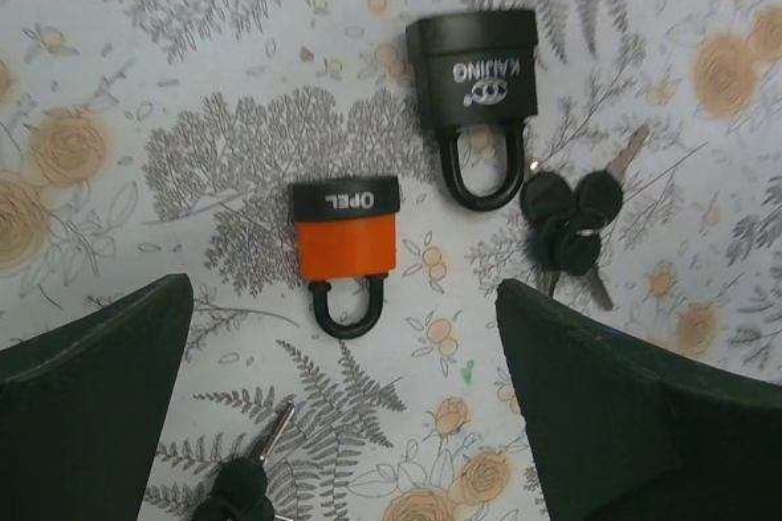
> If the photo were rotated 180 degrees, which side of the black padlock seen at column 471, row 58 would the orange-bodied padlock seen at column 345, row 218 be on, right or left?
Right.
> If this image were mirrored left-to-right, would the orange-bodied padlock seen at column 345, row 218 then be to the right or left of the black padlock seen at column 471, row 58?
Right.
